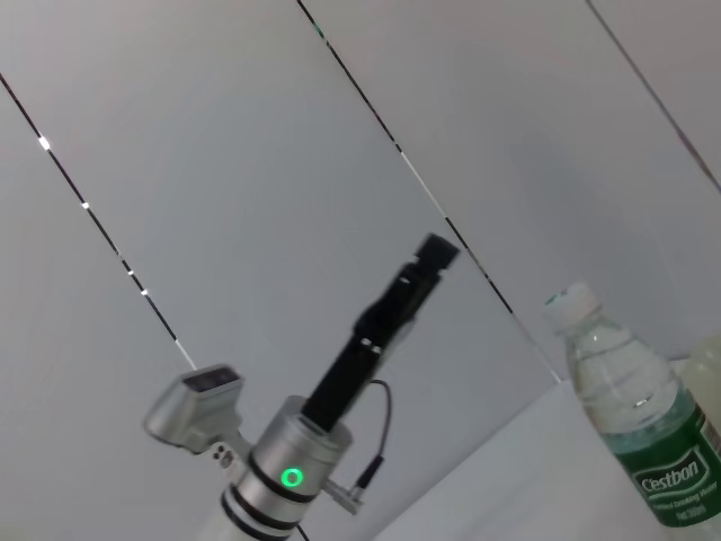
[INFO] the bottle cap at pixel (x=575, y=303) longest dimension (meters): 0.033
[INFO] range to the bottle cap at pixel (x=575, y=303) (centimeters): 42.3
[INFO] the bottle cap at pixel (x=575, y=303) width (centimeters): 2.0
